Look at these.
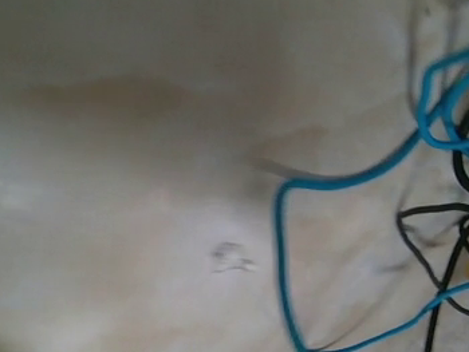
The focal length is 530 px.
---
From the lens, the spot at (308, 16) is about 8.2 centimetres away.
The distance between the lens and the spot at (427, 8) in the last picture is 10.0 centimetres.
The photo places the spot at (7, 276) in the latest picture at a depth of 7.1 centimetres.
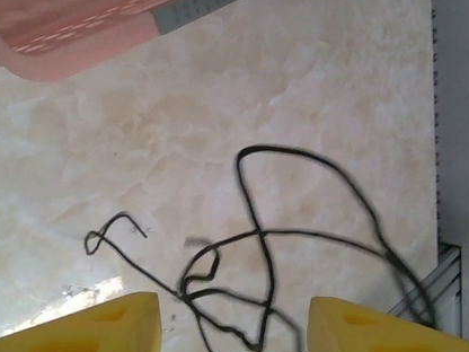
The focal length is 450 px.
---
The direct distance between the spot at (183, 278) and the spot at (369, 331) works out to 25.1 centimetres.
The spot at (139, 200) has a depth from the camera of 28.4 centimetres.
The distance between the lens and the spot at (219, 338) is 34.6 centimetres.
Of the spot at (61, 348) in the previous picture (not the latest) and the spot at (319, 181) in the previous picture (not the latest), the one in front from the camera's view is the spot at (61, 348) in the previous picture (not the latest).
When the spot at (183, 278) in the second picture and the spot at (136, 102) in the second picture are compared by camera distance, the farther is the spot at (183, 278) in the second picture.
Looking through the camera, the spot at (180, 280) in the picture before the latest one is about 9.8 centimetres away.
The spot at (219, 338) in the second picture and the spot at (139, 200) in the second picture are 13.5 centimetres apart.
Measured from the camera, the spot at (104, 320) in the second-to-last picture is 9.0 centimetres away.
